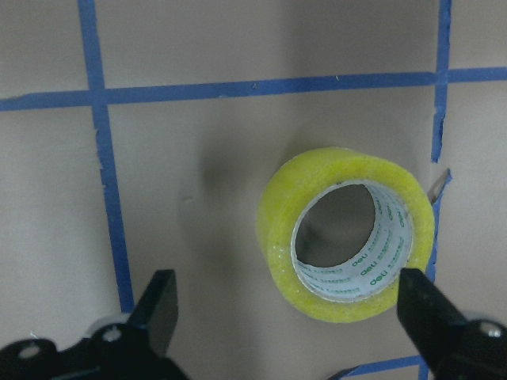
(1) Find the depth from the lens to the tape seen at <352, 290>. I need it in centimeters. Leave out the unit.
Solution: 25.4
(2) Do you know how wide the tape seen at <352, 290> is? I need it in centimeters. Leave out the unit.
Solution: 11.8
